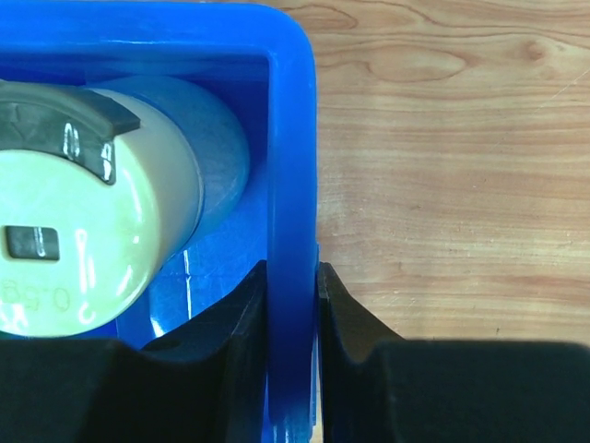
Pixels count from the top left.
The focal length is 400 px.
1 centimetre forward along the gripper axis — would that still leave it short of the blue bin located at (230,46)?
Yes.
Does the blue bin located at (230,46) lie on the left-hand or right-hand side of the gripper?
My answer: left.
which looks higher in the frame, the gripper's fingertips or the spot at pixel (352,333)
In the frame, the gripper's fingertips appear higher than the spot at pixel (352,333).
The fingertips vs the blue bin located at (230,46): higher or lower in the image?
In the image, the fingertips appear lower than the blue bin located at (230,46).
